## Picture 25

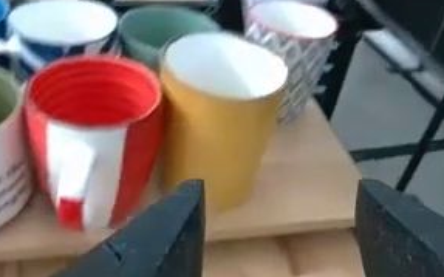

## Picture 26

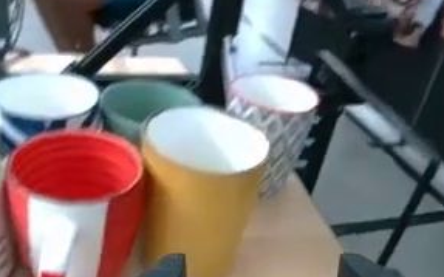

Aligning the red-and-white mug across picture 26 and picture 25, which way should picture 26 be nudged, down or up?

Up.

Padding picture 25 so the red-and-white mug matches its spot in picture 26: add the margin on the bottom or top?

Top.

